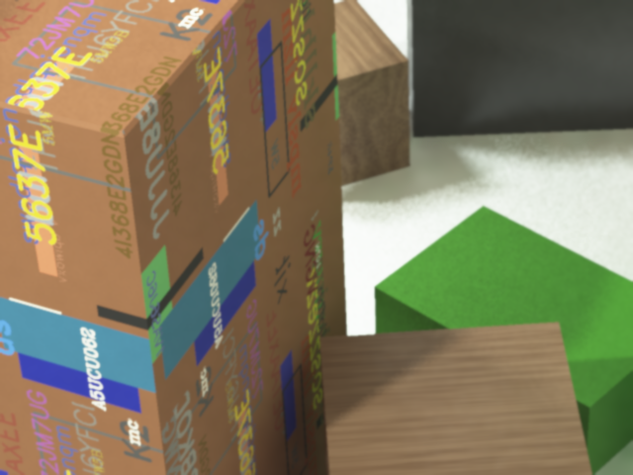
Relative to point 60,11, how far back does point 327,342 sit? Roughly 80 millimetres.
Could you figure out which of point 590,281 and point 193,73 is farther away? Point 590,281.
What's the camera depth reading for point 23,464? Roughly 444 millimetres.
